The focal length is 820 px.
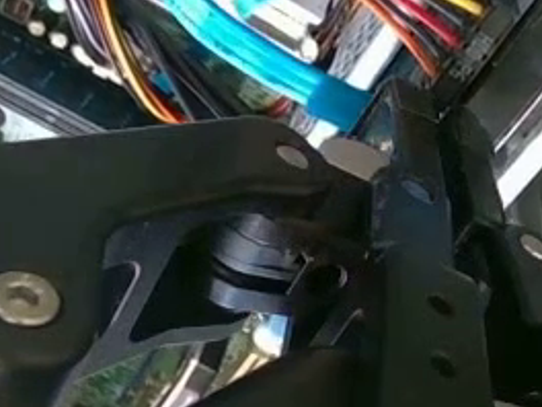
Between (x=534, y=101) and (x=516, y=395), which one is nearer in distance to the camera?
(x=516, y=395)

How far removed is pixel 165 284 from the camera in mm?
110

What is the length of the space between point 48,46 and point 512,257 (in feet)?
0.798

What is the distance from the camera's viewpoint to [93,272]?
8.3cm

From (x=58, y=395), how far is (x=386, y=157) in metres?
0.075

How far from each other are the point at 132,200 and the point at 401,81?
8.0 centimetres

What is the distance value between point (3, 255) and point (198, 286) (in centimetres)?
3.5

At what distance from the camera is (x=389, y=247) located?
0.339 ft

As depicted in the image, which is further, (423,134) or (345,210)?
(423,134)

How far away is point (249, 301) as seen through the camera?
11.2 centimetres

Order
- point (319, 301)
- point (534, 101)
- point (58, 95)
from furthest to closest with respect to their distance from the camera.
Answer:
1. point (58, 95)
2. point (534, 101)
3. point (319, 301)

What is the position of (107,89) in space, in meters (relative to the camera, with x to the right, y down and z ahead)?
(-0.062, -0.044, 0.324)

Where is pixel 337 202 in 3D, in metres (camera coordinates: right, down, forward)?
(0.010, 0.000, 0.120)

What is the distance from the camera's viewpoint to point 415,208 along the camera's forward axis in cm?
11.8

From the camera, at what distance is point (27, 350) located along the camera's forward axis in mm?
73

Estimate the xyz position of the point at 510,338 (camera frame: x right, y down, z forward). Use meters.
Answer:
(0.033, 0.019, 0.110)

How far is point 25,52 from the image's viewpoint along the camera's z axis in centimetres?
31.8

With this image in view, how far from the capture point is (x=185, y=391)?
0.329 m

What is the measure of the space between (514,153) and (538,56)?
22mm

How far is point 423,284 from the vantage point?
0.096m

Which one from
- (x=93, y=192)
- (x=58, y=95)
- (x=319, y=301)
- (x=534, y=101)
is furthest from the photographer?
(x=58, y=95)

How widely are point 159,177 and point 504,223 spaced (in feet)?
0.199

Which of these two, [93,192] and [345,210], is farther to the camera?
[345,210]
